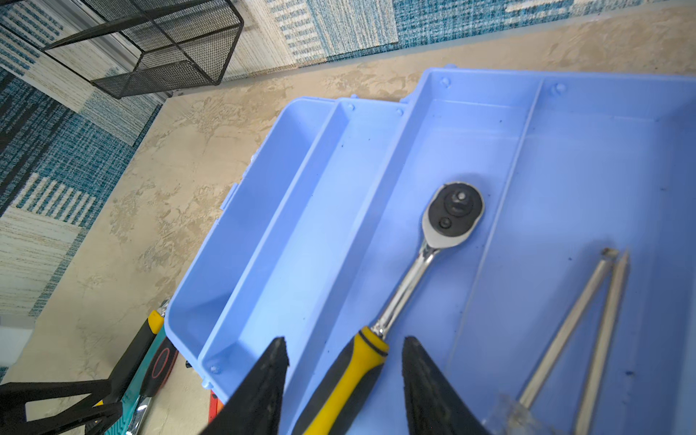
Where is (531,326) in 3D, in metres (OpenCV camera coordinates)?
(0.079, 0.044, 0.104)

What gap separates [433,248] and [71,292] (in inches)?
25.76

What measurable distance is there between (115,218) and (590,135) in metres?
0.696

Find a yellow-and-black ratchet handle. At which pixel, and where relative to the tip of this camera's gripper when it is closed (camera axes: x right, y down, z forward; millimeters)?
[353, 372], offset (5, 16, 15)

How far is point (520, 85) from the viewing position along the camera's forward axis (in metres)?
0.134

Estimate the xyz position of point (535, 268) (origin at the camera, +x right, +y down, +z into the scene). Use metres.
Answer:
(0.087, 0.023, 0.112)

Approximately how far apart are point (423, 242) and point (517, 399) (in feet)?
0.220

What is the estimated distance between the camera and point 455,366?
0.108 m

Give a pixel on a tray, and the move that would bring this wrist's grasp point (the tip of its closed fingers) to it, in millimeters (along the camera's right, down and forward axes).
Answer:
(564, 158), offset (114, -77, 31)

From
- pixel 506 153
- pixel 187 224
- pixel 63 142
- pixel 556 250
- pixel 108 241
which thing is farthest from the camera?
pixel 63 142

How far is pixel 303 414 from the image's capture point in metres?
0.108

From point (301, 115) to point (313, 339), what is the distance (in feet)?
0.803

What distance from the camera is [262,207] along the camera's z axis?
0.967ft

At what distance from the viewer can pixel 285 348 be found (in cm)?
9.1

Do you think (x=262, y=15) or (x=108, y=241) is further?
(x=108, y=241)

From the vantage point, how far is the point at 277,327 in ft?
0.603

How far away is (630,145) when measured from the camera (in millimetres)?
116

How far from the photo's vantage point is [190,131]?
511 mm
